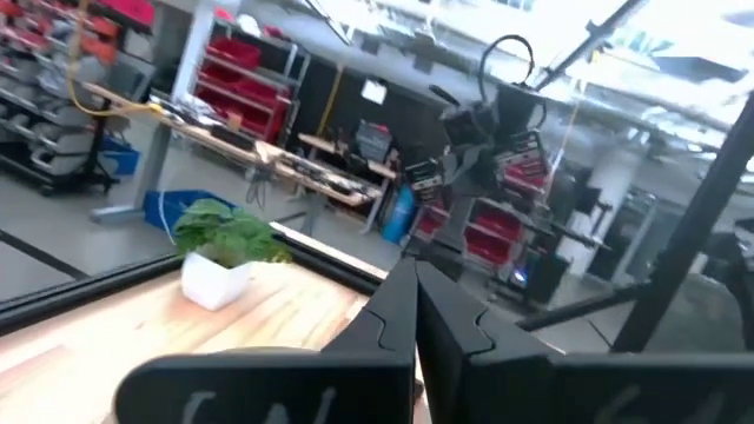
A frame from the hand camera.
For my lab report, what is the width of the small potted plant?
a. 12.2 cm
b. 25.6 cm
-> a
